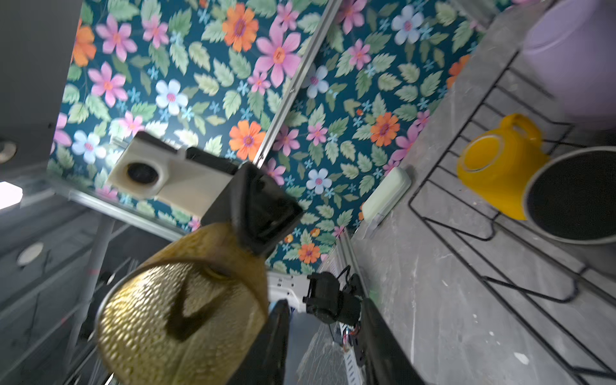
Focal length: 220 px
**With x increasing rightward, is the step dx from the black mug at (573, 196) to the image centre positive?**
No.

**From the wrist camera's view, if the gripper slides left, is it moving away from or toward the black mug at (573, 196)?**
Away from.

